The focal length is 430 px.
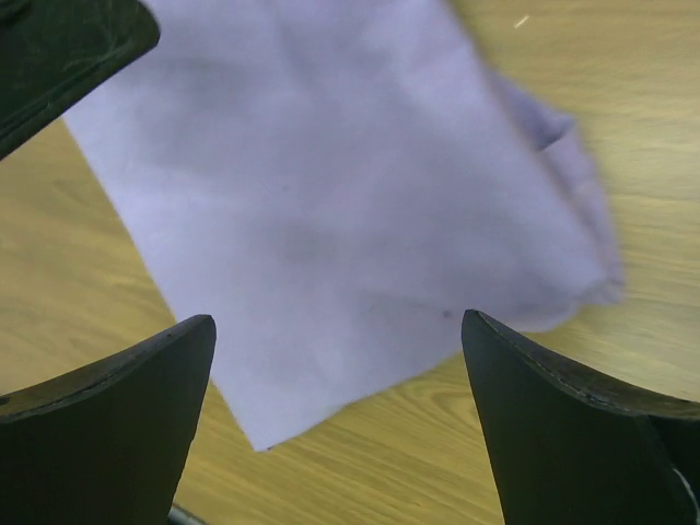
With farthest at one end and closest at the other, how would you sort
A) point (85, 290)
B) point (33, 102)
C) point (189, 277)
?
point (85, 290)
point (189, 277)
point (33, 102)

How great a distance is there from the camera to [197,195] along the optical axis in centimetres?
28.2

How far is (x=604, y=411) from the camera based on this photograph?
0.215 ft

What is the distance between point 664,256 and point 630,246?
13 mm

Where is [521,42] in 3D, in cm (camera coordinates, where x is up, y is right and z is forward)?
(9.7, 7.3, 18.5)

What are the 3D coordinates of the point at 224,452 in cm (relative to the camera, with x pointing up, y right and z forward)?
(-14.0, -9.6, 32.2)

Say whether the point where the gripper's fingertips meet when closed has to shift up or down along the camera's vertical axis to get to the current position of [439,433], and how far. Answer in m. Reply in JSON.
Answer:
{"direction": "down", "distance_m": 0.075}

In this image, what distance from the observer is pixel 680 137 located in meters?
0.169

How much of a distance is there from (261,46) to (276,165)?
0.213ft

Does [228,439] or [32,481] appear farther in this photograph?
[228,439]

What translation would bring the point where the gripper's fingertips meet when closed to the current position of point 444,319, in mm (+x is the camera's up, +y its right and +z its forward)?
(-9, 54, 78)

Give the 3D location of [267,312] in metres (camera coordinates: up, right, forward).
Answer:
(-0.030, -0.054, 0.274)

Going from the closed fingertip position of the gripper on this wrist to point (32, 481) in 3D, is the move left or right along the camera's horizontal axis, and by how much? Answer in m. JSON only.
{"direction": "left", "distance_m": 0.044}

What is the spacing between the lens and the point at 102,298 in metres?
0.348

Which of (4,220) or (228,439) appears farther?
(4,220)

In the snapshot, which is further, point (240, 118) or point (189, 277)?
point (189, 277)

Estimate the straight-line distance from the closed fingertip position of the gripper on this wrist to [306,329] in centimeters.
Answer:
12.0

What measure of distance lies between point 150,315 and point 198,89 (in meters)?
0.170

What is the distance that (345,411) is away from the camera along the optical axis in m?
0.268

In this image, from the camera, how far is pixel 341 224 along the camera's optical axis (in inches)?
9.49

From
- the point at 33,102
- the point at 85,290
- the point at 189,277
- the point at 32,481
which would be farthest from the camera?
the point at 85,290

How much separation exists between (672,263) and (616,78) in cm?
8.0

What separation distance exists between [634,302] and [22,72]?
9.17 inches

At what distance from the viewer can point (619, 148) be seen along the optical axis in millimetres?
178

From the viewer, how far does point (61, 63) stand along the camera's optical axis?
11.7 cm

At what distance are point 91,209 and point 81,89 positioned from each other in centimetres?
24.7

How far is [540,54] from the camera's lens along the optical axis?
0.183m
